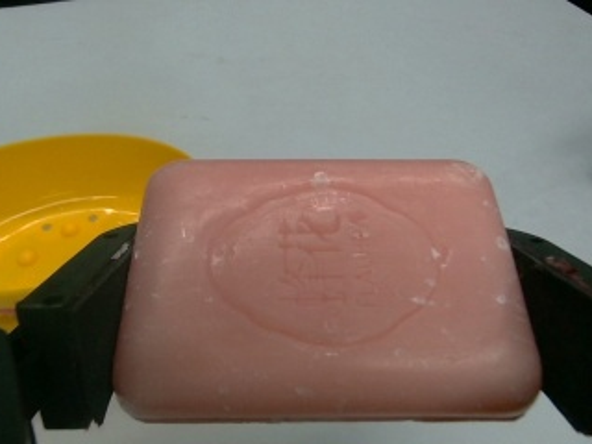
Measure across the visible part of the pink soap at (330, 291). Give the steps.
Real size ≈ 7.0 cm
Edges: (128, 291), (518, 291)
Size in the image = 518 − 128 = 390 px
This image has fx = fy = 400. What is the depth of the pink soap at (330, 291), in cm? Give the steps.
Depth = focal length × real size ÷ size in the image = 400 × 7.0 ÷ 390 = 7.2 cm
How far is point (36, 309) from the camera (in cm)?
6.0
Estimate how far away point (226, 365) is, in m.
0.063
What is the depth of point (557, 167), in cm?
28.7
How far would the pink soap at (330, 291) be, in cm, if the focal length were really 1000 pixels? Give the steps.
Depth = focal length × real size ÷ size in the image = 1000 × 7.0 ÷ 390 = 17.9 cm
